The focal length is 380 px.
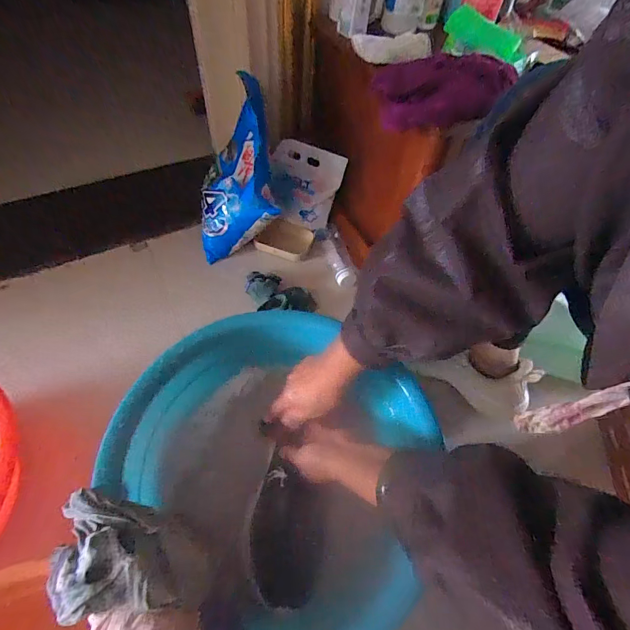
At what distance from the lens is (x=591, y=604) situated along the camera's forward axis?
7.94 inches

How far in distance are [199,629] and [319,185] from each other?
74.0cm

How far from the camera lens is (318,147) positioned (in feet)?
2.44

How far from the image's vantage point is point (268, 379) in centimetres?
62.0

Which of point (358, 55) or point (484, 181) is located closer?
point (484, 181)

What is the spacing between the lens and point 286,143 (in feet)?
2.54

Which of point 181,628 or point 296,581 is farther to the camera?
point 296,581

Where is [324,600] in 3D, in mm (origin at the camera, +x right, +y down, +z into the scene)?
(11, 327, 432)

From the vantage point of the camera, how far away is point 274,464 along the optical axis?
1.761 feet

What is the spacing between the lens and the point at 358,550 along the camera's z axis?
1.562 ft

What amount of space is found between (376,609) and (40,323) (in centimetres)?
74.4

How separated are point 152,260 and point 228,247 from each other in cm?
16.8

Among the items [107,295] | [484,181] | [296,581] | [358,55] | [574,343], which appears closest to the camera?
[484,181]

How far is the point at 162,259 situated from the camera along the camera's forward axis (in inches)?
32.33

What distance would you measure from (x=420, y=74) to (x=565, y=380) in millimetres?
576

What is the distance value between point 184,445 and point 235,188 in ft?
1.55

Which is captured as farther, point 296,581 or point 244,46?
point 244,46

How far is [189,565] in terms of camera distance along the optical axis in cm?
36.7

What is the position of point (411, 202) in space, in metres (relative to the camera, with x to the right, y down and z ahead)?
(0.093, -0.109, 0.366)

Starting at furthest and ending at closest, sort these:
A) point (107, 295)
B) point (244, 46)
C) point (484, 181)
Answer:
point (244, 46)
point (107, 295)
point (484, 181)

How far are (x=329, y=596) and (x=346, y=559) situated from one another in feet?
0.15

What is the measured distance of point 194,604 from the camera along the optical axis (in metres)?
0.36

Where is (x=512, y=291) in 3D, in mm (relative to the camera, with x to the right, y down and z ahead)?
(171, -20, 327)
